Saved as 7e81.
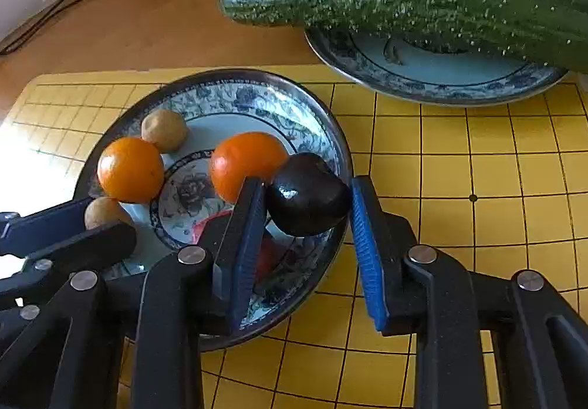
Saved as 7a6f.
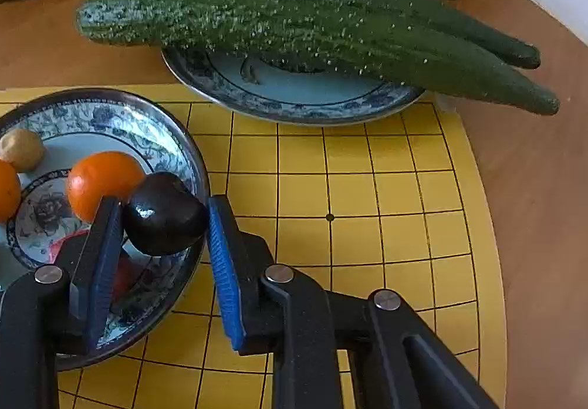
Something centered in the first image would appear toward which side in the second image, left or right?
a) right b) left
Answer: b)
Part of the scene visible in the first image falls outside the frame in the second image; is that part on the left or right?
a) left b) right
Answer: a)
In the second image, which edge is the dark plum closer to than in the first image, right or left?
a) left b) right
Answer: a)
